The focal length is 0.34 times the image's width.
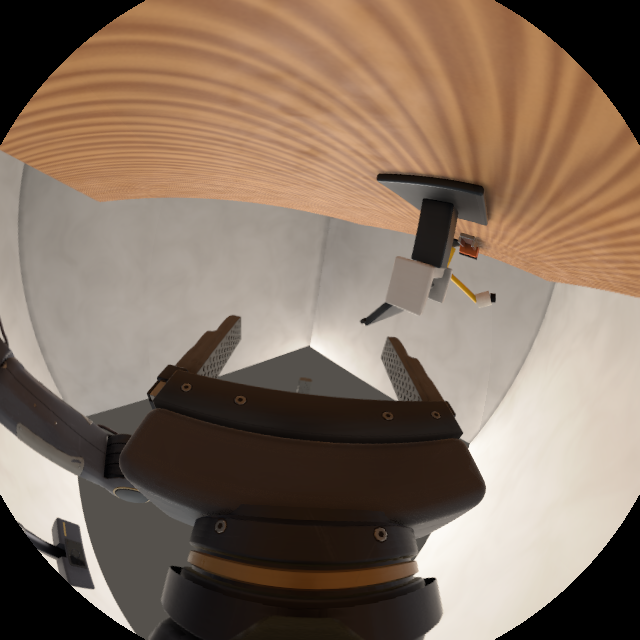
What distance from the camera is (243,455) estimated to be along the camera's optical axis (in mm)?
47

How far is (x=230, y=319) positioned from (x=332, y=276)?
2.810 metres

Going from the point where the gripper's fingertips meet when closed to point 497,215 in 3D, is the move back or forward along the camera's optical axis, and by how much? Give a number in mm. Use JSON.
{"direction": "forward", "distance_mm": 48}

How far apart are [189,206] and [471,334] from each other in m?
2.851

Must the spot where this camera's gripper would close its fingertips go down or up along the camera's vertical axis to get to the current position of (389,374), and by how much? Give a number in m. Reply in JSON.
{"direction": "down", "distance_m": 0.025}

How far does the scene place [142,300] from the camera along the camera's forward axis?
1493 millimetres

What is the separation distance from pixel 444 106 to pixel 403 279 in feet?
0.637

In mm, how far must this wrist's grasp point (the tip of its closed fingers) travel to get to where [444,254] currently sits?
208

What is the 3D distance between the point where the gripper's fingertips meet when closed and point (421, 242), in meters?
0.205

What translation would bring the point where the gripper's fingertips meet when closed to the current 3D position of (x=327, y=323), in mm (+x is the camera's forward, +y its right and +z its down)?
(2948, 111, 36)

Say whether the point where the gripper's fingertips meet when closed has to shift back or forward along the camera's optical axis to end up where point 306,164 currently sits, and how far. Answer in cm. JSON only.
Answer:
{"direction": "forward", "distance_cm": 7.1}

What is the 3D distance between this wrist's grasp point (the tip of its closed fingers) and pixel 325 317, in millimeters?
2956

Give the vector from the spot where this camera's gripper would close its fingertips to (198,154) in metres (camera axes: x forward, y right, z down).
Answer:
(0.021, -0.143, -0.215)

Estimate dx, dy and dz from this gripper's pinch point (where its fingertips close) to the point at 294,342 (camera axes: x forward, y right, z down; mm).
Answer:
(3047, -371, 318)

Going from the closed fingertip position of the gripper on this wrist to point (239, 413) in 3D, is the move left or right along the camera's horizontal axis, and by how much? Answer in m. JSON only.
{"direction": "left", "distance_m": 0.020}

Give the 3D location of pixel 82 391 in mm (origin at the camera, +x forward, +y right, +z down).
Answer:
(1149, -2330, 701)

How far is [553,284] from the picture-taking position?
1108mm

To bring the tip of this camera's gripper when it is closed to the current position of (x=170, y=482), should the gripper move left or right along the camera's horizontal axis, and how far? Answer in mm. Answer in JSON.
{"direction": "left", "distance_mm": 31}

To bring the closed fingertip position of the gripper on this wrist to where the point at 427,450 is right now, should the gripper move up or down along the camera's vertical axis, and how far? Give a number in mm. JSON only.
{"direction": "down", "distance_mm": 27}

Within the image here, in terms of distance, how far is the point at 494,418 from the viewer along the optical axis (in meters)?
1.529
